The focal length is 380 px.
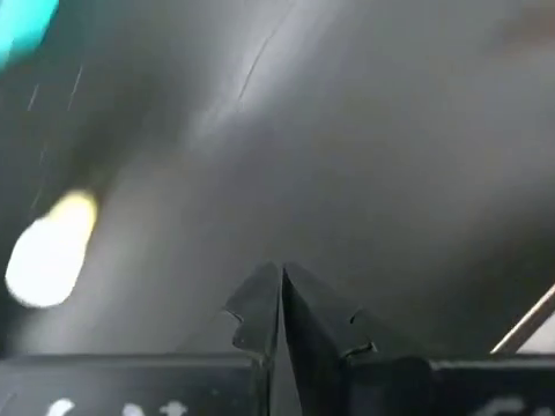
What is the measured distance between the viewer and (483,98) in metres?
0.243

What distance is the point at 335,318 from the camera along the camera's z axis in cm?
7.1

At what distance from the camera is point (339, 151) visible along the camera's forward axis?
22.7 cm

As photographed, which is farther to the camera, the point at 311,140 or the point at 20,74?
the point at 311,140

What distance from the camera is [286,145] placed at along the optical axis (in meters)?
0.216

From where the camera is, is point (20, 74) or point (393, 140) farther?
point (393, 140)

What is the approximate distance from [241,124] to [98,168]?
0.260 ft

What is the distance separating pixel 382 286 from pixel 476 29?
0.170 m

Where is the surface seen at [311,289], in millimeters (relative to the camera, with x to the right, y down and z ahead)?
(8, 18, 86)

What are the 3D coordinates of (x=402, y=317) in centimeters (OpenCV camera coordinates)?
(9.3, 8.2, 28.6)

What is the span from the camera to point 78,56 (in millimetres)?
172

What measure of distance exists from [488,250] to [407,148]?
11.2 cm

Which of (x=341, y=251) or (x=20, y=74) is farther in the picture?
(x=341, y=251)

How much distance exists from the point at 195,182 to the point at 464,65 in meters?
0.174

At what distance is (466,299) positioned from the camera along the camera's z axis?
29.8cm

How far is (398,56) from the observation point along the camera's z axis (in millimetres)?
218

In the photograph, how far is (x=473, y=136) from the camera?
0.251 m
